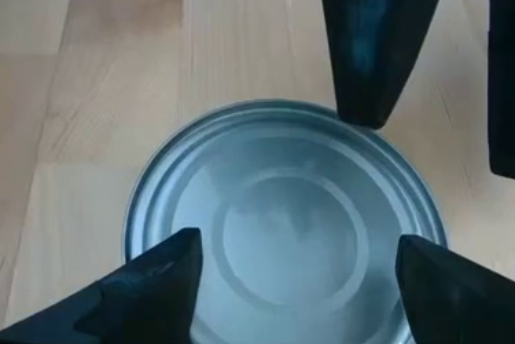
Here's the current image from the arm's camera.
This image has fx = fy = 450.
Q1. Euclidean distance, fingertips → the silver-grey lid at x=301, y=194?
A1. It's 1.5 cm.

